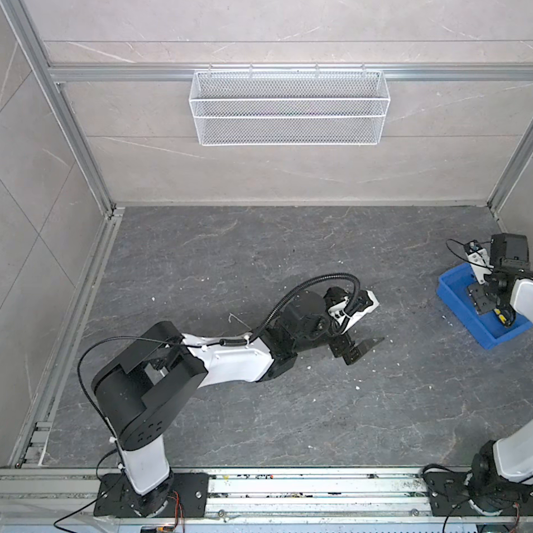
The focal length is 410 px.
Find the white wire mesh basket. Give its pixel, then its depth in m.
(223, 114), 0.959 m
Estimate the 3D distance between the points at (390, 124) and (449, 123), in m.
0.157
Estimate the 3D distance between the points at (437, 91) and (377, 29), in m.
0.228
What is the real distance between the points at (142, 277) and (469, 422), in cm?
83.6
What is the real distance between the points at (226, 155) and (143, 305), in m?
0.458
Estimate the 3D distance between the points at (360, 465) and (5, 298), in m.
0.782
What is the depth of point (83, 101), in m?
1.011
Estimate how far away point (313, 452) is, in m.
0.800
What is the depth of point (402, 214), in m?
1.218
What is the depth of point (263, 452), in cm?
79.9
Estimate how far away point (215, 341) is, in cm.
54.9
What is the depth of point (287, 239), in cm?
115.0
